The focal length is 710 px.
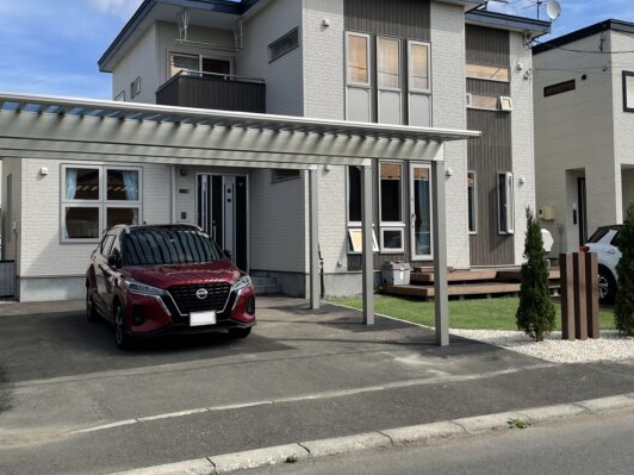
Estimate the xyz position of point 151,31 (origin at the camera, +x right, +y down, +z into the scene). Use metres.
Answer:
(-4.31, -5.40, 18.71)

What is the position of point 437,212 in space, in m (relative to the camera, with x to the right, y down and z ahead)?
(1.69, -0.35, 9.89)

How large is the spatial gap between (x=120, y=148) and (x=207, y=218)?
8.27 metres

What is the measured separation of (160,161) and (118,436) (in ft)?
17.0

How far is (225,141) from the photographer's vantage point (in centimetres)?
953

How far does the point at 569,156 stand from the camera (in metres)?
22.0

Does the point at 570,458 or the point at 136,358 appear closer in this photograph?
the point at 570,458

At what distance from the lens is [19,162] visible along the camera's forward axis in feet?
54.0

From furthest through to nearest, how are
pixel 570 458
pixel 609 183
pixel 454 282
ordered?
pixel 609 183, pixel 454 282, pixel 570 458

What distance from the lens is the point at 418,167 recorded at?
17046mm

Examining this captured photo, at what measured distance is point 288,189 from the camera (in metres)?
16.4

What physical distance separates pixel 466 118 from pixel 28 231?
35.1ft

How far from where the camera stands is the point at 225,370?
8554 mm

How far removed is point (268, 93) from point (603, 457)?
13456 mm

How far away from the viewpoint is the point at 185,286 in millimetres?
9520

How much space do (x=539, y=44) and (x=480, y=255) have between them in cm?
898

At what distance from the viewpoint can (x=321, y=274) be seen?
15681mm

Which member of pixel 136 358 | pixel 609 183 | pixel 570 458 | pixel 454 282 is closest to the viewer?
pixel 570 458

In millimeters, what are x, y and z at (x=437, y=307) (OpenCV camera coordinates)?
(1695, 982, 9978)

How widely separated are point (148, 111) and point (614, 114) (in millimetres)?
16542

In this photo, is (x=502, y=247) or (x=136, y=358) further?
(x=502, y=247)

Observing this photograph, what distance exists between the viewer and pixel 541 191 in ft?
76.1
